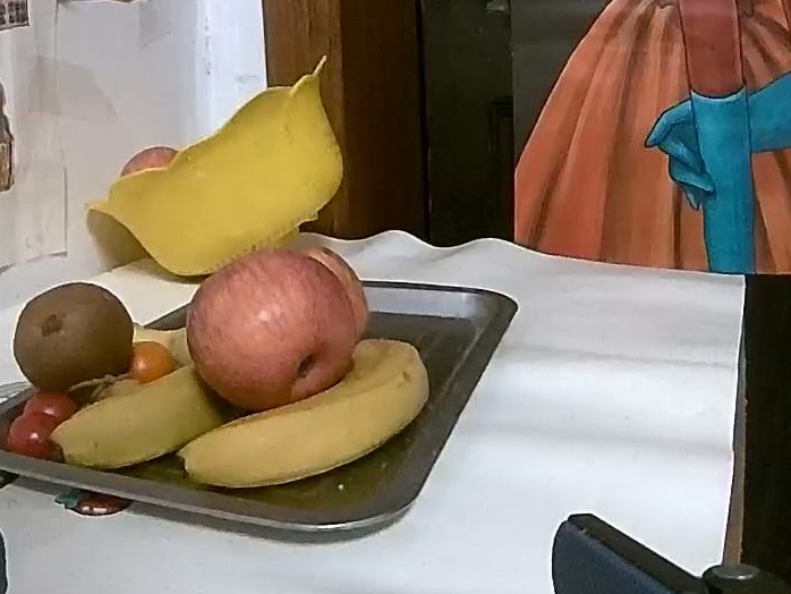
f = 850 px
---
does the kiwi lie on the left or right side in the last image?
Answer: left
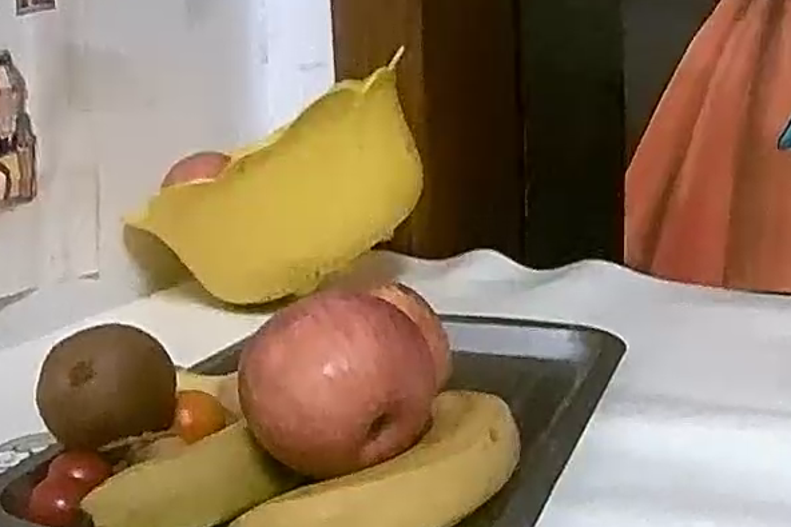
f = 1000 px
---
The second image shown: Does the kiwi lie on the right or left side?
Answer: left
